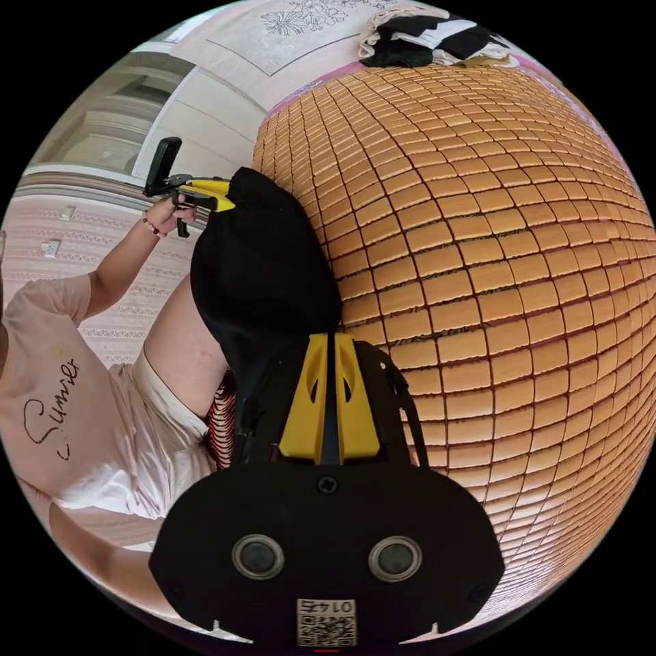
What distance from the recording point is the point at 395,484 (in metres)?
0.04

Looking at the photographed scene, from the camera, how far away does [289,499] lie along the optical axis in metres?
0.04

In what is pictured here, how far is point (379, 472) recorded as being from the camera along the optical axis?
4.7 centimetres

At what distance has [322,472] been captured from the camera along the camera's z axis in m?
0.05

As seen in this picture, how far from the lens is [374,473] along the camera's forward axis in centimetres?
4.7
